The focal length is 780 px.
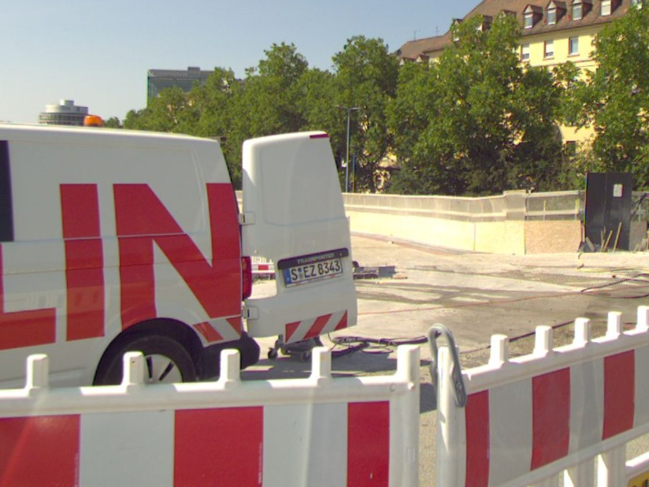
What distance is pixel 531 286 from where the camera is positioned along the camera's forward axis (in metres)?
13.4

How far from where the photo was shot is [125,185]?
16.4 feet

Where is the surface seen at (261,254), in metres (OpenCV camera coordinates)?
(-0.44, 0.07, 5.52)

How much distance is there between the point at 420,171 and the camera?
68.3 meters

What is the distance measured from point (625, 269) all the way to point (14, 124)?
13.4m

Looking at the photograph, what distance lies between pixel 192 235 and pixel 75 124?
1062mm

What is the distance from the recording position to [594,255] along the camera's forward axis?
60.7 feet

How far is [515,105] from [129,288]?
195 feet

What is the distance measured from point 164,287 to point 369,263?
13297 mm

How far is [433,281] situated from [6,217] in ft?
34.8

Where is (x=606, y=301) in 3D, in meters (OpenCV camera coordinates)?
(4.07, 0.79, 11.31)

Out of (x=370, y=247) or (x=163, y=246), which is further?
(x=370, y=247)

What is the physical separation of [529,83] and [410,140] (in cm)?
1095

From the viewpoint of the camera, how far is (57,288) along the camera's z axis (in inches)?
183

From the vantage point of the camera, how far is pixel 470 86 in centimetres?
6053

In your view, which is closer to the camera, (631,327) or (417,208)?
(631,327)

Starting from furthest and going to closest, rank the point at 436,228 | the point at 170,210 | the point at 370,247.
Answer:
the point at 436,228, the point at 370,247, the point at 170,210

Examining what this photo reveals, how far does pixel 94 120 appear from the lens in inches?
238

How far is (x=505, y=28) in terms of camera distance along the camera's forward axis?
63.2 meters

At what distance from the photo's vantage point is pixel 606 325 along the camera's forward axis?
961cm

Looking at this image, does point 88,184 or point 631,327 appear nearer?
point 88,184

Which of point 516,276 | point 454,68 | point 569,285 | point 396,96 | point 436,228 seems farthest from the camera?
point 396,96

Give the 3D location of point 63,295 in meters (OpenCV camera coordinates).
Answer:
(-1.54, 0.29, 4.65)
